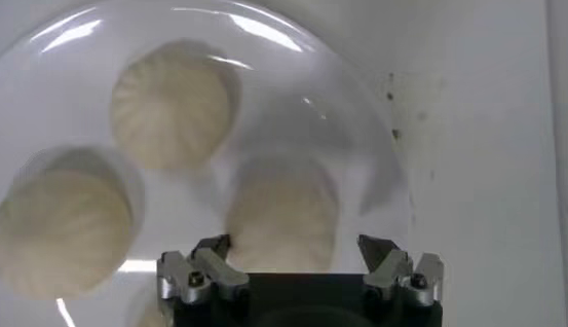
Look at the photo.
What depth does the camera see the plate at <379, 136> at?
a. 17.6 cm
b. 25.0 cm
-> b
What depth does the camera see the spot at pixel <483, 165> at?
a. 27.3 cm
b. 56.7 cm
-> a
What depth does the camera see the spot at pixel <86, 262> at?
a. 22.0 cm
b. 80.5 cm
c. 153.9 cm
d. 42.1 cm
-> a
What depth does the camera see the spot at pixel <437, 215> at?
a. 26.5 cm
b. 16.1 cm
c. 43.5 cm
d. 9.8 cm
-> a
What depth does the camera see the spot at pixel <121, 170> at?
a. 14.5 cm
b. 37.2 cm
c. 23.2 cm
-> c
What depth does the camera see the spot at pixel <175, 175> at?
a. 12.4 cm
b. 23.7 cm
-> b
